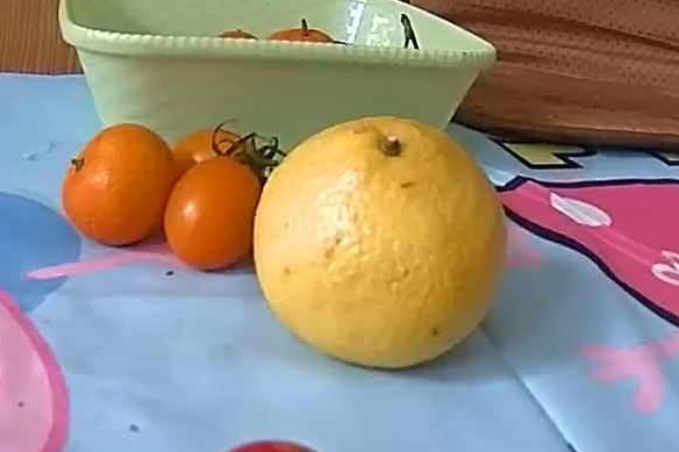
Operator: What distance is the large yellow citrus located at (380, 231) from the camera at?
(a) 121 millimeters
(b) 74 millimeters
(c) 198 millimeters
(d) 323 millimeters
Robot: c
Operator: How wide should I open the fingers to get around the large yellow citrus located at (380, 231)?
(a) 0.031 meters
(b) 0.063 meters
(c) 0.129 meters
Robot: b
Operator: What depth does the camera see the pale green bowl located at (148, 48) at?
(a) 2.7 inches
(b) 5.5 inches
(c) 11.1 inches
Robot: c
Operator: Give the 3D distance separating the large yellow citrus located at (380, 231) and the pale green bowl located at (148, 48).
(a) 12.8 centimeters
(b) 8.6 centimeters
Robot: a
